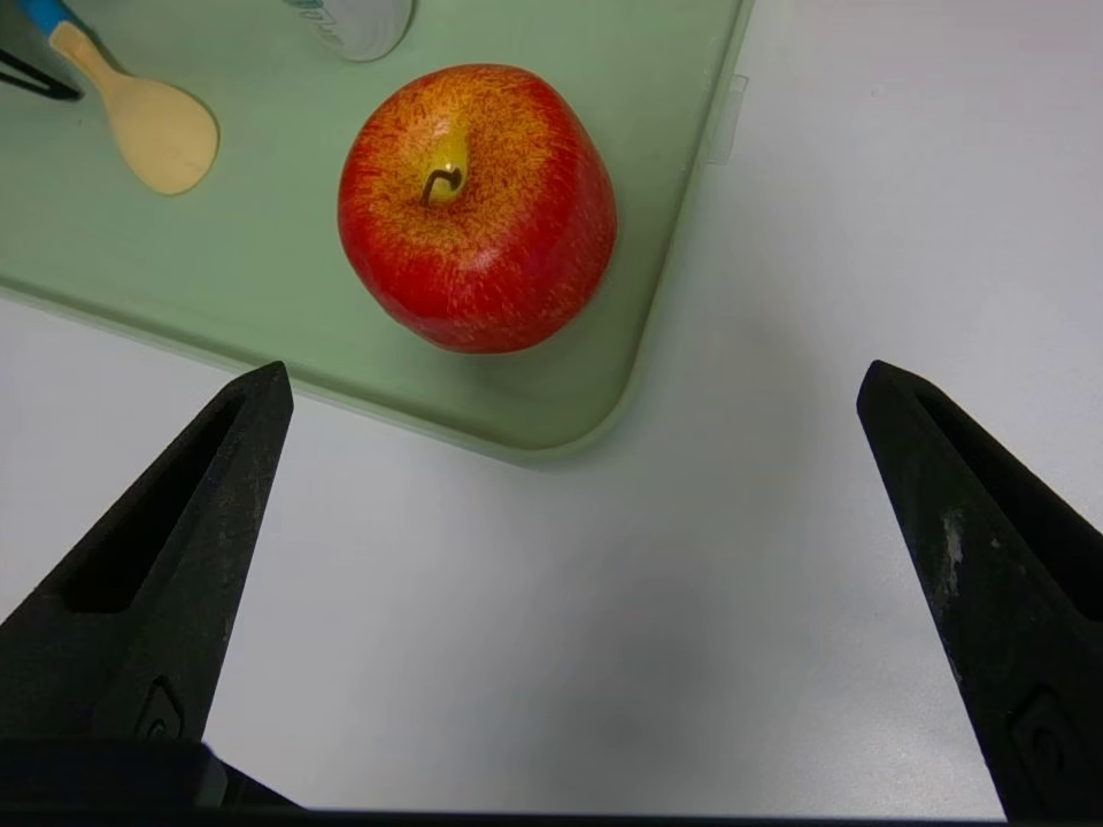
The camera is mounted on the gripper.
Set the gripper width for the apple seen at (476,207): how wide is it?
Approx. 7.0 cm.
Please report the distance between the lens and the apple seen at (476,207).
Approx. 18.9 cm.
